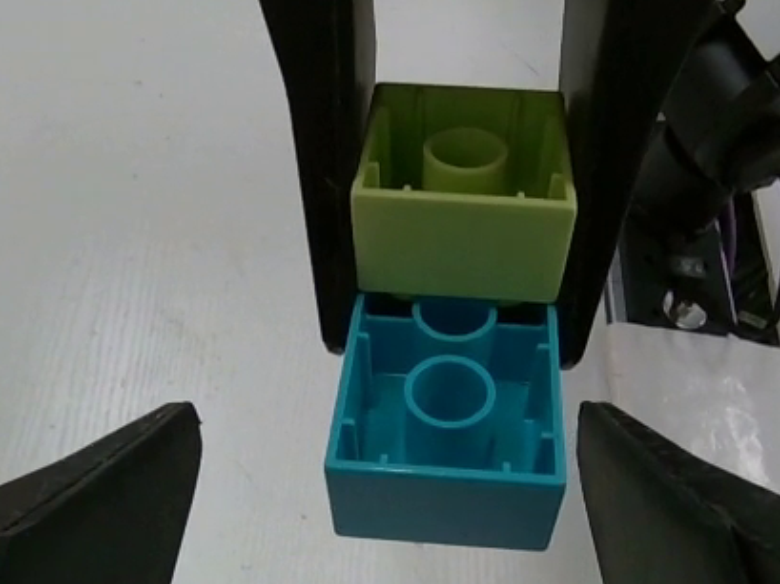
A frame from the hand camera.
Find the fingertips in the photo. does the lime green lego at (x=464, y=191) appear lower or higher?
Higher.
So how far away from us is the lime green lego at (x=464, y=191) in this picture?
0.114 m.
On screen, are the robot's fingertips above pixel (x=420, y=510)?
Yes.
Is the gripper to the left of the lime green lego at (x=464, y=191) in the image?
Yes.
